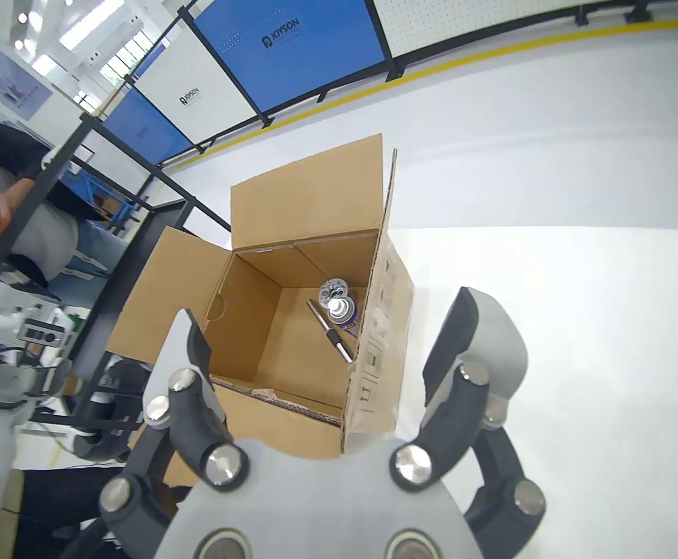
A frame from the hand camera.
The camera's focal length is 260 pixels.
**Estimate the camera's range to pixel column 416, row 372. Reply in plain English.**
Seen from the camera, pixel column 416, row 372 lies at a depth of 15.0 inches.

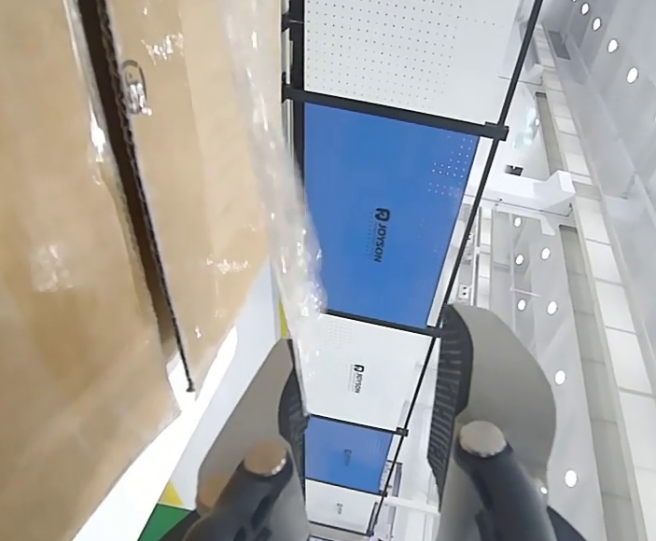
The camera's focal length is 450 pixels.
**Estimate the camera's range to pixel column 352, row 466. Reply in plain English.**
Seen from the camera, pixel column 352, row 466 lies at a depth of 176.1 inches.

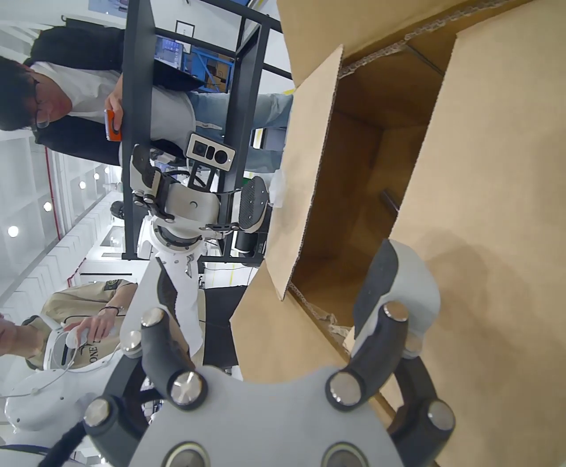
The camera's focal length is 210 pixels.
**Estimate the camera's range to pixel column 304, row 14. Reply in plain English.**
Seen from the camera, pixel column 304, row 14 lies at a depth of 7.4 inches.

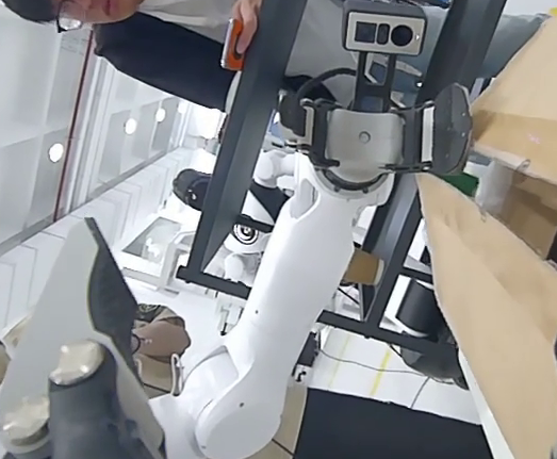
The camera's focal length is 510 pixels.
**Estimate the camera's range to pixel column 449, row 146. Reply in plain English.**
Seen from the camera, pixel column 449, row 146 lies at a depth of 12.7 inches.

